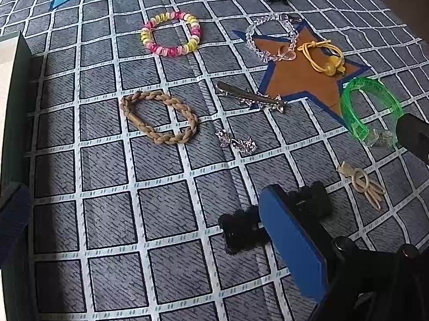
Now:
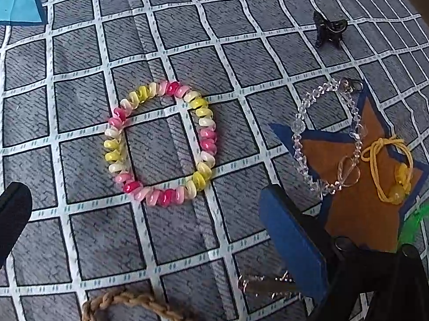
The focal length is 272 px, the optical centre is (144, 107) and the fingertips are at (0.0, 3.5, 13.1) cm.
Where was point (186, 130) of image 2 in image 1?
[184, 31]
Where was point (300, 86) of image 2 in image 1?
[254, 18]
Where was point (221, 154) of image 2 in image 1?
[203, 39]
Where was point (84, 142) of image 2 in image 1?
[130, 36]
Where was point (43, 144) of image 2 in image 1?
[107, 38]
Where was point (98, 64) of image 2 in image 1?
[138, 9]
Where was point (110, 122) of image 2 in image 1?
[144, 26]
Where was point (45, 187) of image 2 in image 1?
[106, 54]
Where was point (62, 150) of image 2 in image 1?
[117, 39]
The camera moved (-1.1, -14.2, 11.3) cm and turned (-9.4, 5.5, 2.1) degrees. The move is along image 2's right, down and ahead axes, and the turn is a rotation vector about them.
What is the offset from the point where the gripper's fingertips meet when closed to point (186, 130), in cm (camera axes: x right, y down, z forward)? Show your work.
Match in image 1: (184, 31)
Lens distortion: small
With the camera's turn undone = (184, 31) rotated by (9.4, -5.5, -2.1) degrees = (155, -20)
Shift in y = -20 - 130 = -150 px
Pixels from centre = -20 - 107 = -127 px
Depth = (focal length * move down - pixels from centre * move ahead) / shift = (272 * (-14.2) - (-127) * 11.3) / (-150) = (-3862.4 - (-1435.1)) / (-150) = -2427.3 / (-150) = 16.2 cm
Right of the camera = (x - centre x) * depth / focal length = (186 - 144) * 16.2 / 272 = 2.5 cm
Down from the camera = (y - centre y) * depth / focal length = (130 - 107) * 16.2 / 272 = 1.4 cm
Offset = (right, down, depth) - fingertips = (2.5, 1.4, 16.2) - (0.0, 3.5, 13.1) = (2.5, -2.1, 3.1) cm
Would the fingertips close on that exact spot? no
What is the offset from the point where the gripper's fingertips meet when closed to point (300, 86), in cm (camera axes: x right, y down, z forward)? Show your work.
Match in image 1: (254, 18)
Lens distortion: too large to triangulate
Depth ≈ 16.6 cm
Right of the camera ≈ 10.9 cm
Down from the camera ≈ -1.5 cm
Offset = (right, down, depth) - fingertips = (10.9, -1.5, 16.6) - (0.0, 3.5, 13.1) = (10.9, -5.0, 3.5) cm
Would the fingertips close on that exact spot? no
